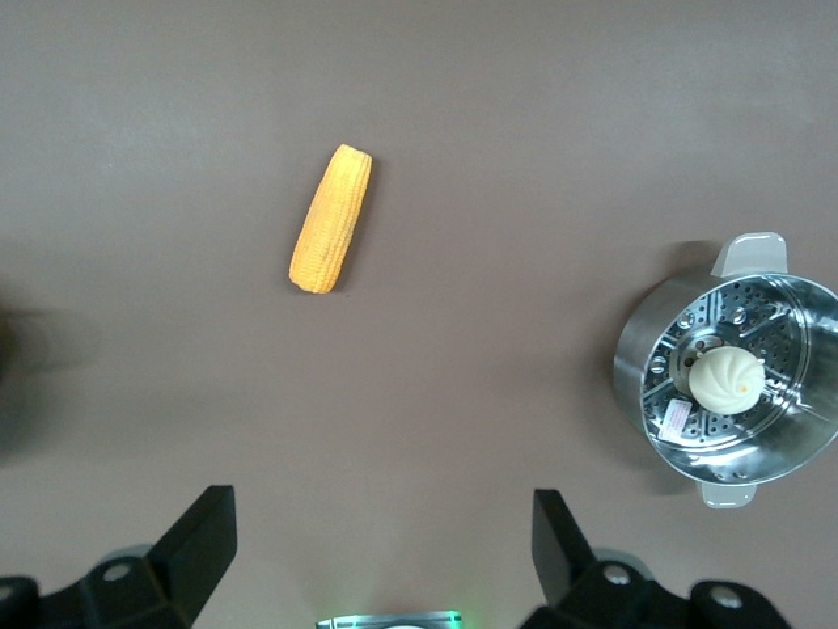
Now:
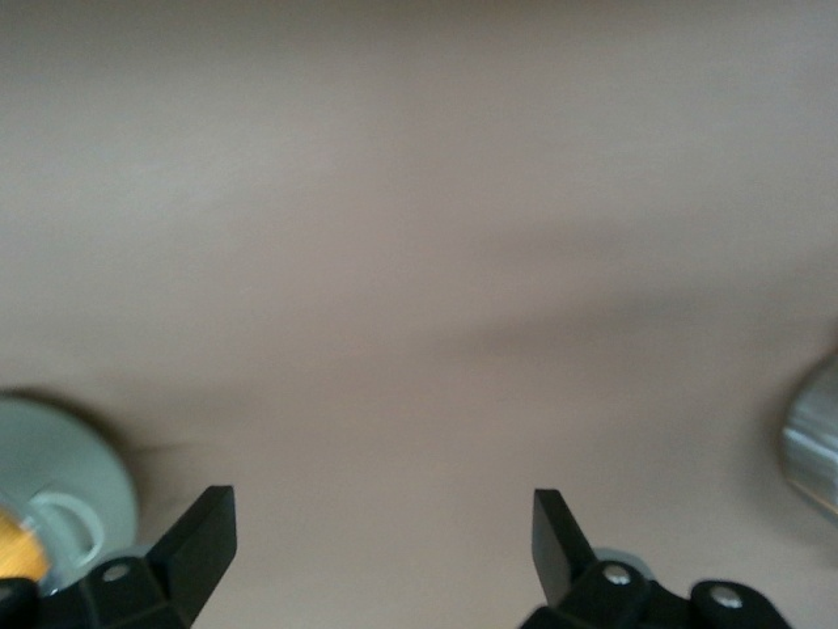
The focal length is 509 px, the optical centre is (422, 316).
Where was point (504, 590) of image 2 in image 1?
[349, 484]
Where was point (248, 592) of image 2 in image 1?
[108, 463]
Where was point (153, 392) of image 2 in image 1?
[23, 258]
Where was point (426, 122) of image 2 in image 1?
[282, 21]
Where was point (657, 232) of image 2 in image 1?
[497, 146]
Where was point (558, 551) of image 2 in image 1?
on the gripper
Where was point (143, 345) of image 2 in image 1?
[14, 211]
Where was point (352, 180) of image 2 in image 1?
[213, 70]
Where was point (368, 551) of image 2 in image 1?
[221, 432]
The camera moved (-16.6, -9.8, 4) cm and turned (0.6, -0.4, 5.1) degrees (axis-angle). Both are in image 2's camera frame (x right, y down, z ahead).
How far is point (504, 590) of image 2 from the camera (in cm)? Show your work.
In image 1: (349, 484)
Lens distortion: small
With the camera's turn undone = (349, 484) rotated by (-0.6, 0.4, -5.1) degrees = (368, 495)
Disparity in x = 368 - 504 = -136 px
Pixels from centre = 368 - 422 = -54 px
Depth = (focal length · move right - pixels from centre · move ahead) / disparity = (509 · (-16.6) - (-54) · 4) / (-136) = (-8449.4 - (-216)) / (-136) = -8233.4 / (-136) = 60.5 cm
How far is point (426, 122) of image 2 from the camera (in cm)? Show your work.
In image 1: (282, 21)
Lens distortion: small
With the camera's turn undone = (282, 21) rotated by (-0.6, 0.4, -5.1) degrees = (261, 42)
Disparity in x = 261 - 426 = -165 px
Pixels from centre = 261 - 422 = -161 px
Depth = (focal length · move right - pixels from centre · move ahead) / disparity = (509 · (-16.6) - (-161) · 4) / (-165) = (-8449.4 - (-644)) / (-165) = -7805.4 / (-165) = 47.3 cm
